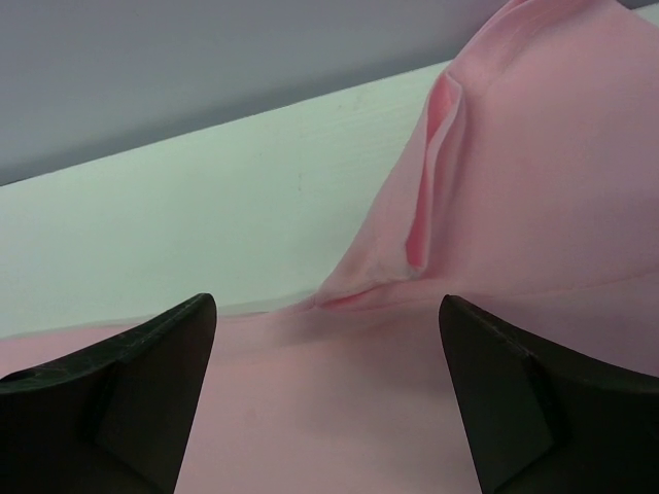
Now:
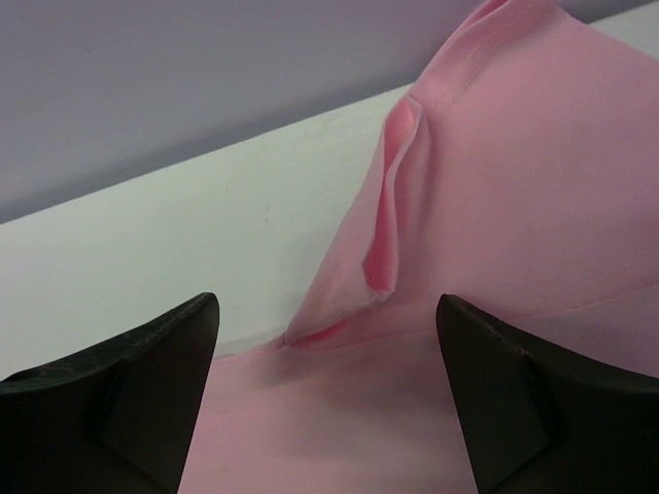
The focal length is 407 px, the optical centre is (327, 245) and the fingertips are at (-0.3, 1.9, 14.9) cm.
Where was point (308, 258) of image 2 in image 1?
[340, 226]
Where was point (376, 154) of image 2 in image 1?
[412, 130]
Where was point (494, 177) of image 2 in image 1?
[526, 157]
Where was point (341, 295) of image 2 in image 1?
[377, 268]
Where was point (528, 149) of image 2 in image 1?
[561, 132]
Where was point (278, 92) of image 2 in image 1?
[314, 62]
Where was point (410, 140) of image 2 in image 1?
[451, 120]
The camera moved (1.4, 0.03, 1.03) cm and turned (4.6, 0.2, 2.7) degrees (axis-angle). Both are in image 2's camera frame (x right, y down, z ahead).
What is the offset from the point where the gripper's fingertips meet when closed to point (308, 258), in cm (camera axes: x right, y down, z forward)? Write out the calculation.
Match in image 1: (340, 226)
Lens distortion: small
With the camera's turn undone = (340, 226) rotated by (-4.6, -0.2, -2.7) degrees = (338, 258)
Shift in x = 338 - 308 = 30 px
Pixels from centre = 338 - 327 = 11 px
Depth = (focal length × move right - pixels from centre × move ahead) / shift = (407 × 1.4 - 11 × 1.03) / 30 = (569.8 - 11.33) / 30 = 558.47 / 30 = 18.6 cm
Right of the camera = (x - centre x) × depth / focal length = (308 - 327) × 18.6 / 407 = -0.9 cm
Down from the camera = (y - centre y) × depth / focal length = (258 - 245) × 18.6 / 407 = 0.6 cm
Offset = (right, down, depth) - fingertips = (-0.9, 0.6, 18.6) - (-0.3, 1.9, 14.9) = (-0.6, -1.3, 3.7) cm
Is that point where the fingertips would close? no
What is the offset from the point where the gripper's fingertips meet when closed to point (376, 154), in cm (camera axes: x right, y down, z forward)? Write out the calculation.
Match in image 1: (412, 130)
Lens distortion: small
With the camera's turn undone = (412, 130) rotated by (-4.6, -0.2, -2.7) degrees = (404, 161)
Shift in x = 404 - 376 = 28 px
Pixels from centre = 404 - 327 = 77 px
Depth = (focal length × move right - pixels from centre × move ahead) / shift = (407 × 1.4 - 77 × 1.03) / 28 = (569.8 - 79.31) / 28 = 490.49 / 28 = 17.5 cm
Right of the camera = (x - centre x) × depth / focal length = (376 - 327) × 17.5 / 407 = 2.1 cm
Down from the camera = (y - centre y) × depth / focal length = (154 - 245) × 17.5 / 407 = -3.9 cm
Offset = (right, down, depth) - fingertips = (2.1, -3.9, 17.5) - (-0.3, 1.9, 14.9) = (2.4, -5.8, 2.6) cm
Is that point where the fingertips would close? no
